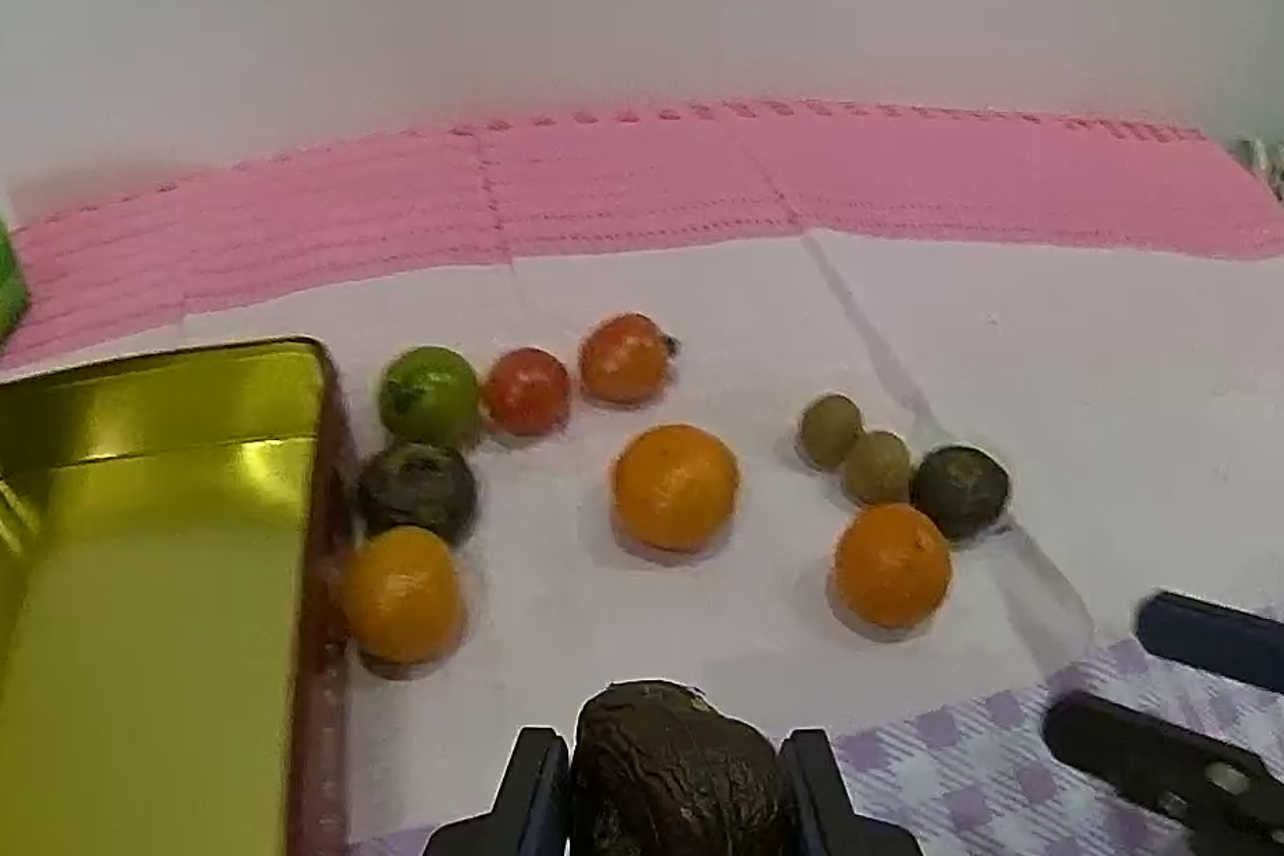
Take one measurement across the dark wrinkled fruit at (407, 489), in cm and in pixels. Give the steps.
Physical size ~ 3.8 cm
Endpoints: (357, 485), (477, 496)
Size in pixels = sqrt((477 - 357)**2 + (496 - 485)**2) = 121 px
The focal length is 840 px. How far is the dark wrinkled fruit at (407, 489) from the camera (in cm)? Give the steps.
Distance = focal length * physical size / size in pixels = 840 * 3.8 / 121 = 26.4 cm
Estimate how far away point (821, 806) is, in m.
0.10
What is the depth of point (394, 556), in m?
0.23
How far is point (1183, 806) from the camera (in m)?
0.14
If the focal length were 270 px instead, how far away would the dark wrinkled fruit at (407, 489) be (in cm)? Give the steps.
Distance = focal length * physical size / size in pixels = 270 * 3.8 / 121 = 8.5 cm
